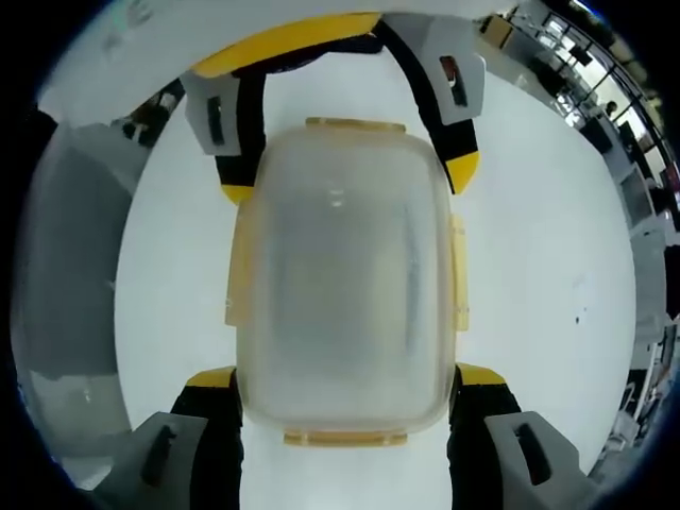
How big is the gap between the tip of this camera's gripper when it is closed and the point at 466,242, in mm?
138

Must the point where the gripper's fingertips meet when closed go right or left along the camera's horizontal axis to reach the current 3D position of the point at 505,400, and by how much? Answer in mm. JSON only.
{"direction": "right", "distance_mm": 53}

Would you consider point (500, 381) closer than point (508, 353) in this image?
Yes

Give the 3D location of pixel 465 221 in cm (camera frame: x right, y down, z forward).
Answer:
(11.6, -3.8, 19.0)

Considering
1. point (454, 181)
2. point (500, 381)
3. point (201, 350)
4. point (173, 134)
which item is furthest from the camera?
point (173, 134)

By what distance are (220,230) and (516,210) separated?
31.0 cm

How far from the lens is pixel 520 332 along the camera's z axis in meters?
0.171

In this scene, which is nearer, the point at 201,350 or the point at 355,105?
the point at 201,350

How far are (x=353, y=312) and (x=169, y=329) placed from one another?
17.5 cm

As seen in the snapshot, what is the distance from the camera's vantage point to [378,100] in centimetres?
21.6

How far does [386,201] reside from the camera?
12.8 cm

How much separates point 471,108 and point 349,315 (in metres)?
0.118

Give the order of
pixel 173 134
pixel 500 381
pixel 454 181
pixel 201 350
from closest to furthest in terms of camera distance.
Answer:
pixel 500 381
pixel 454 181
pixel 201 350
pixel 173 134

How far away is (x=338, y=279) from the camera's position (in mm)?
120

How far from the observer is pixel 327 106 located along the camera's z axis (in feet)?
0.686

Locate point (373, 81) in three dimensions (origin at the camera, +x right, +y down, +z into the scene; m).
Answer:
(0.040, -0.238, 0.225)

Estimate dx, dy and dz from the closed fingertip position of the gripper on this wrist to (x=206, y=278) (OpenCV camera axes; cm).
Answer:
(-12.8, -4.1, 3.9)

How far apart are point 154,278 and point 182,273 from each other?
0.040m

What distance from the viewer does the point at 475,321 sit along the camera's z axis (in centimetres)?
17.1

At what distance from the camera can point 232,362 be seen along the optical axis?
15.5 centimetres

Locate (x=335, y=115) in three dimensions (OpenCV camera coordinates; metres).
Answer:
(-0.009, -0.158, 0.206)

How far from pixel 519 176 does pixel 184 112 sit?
46.5 centimetres

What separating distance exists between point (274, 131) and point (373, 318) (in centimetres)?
20.5

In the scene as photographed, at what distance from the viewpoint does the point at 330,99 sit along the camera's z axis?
21.2cm

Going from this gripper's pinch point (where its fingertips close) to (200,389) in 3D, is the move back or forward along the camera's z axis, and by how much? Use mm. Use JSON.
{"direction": "back", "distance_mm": 59}

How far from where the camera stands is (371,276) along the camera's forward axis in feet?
0.398
